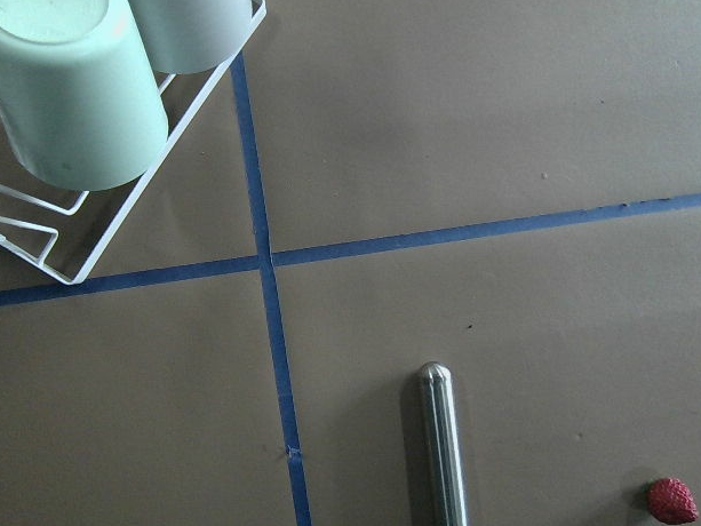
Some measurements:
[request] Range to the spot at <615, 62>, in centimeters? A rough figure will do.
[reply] 39 cm, roughly.
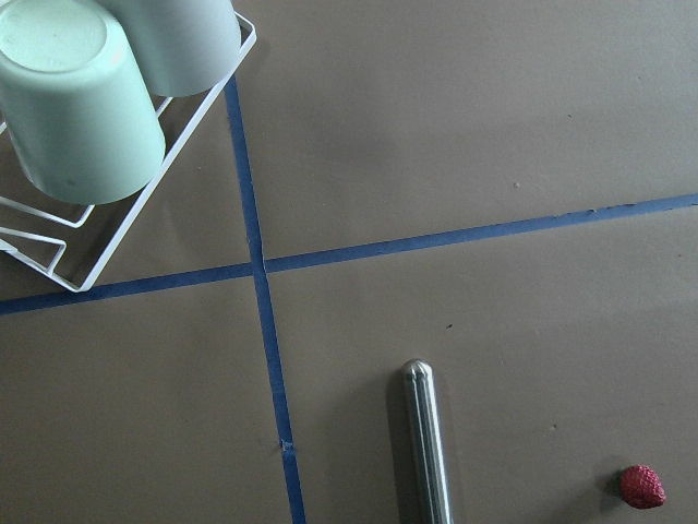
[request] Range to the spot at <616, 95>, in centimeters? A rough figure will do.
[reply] 40 cm, roughly.
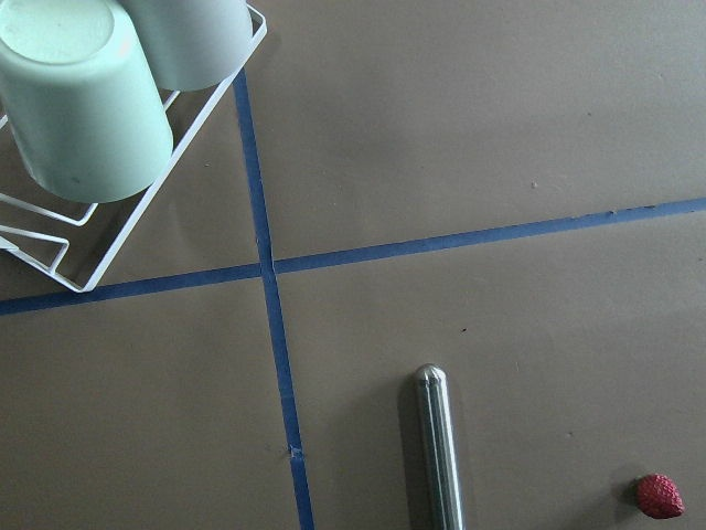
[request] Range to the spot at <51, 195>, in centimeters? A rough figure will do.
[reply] 35 cm, roughly.
